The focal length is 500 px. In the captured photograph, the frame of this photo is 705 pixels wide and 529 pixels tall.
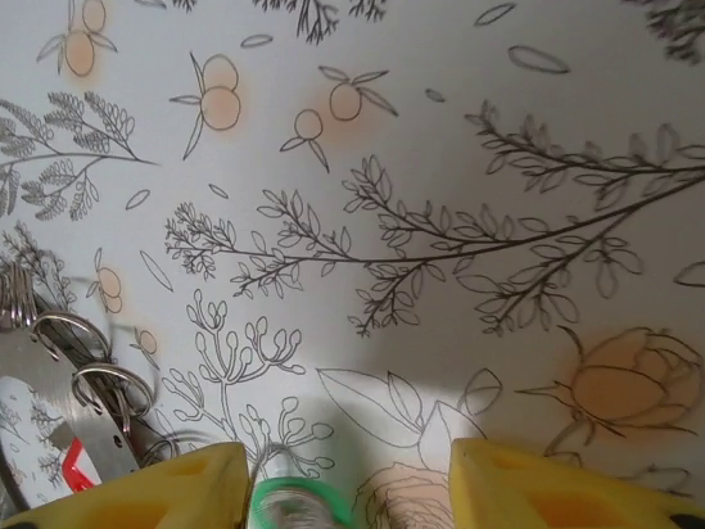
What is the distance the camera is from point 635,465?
0.268ft

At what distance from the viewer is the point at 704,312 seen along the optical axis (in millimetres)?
72

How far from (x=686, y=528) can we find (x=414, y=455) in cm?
5.2

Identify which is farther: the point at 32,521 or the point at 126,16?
the point at 126,16

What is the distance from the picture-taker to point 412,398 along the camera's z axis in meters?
0.10

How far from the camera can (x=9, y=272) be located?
6.59 inches

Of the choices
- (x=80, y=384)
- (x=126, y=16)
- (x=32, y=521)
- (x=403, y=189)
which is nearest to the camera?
(x=32, y=521)

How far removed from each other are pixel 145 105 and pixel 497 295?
3.54 inches

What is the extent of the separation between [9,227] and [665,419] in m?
0.18

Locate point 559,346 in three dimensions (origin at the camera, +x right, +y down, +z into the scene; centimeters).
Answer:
(3.4, 1.4, 8.3)

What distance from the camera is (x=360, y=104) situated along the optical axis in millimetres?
90

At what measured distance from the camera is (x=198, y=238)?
0.12 m

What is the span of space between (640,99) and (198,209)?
0.293ft

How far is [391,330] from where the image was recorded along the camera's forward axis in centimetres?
9.8

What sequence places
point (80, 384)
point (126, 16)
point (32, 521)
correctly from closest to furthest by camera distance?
point (32, 521) < point (126, 16) < point (80, 384)

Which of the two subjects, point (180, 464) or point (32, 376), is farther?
point (32, 376)

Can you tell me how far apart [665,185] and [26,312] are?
0.603ft

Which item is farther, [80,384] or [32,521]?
[80,384]

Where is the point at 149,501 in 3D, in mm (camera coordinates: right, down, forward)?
(-29, 33, 69)

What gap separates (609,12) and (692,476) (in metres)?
0.07

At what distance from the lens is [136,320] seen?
13.9 centimetres

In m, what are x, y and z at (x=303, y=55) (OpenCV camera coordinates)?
(-0.009, -0.039, 0.093)

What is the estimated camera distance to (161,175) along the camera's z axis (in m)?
0.12
